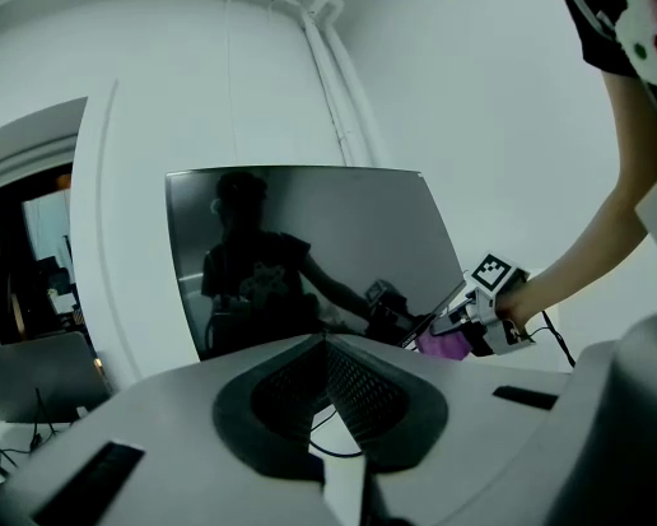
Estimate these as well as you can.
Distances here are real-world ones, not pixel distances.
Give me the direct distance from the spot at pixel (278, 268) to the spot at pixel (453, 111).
41.8 inches.

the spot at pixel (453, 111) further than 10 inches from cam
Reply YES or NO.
YES.

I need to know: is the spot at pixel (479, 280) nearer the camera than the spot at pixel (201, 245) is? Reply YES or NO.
NO.

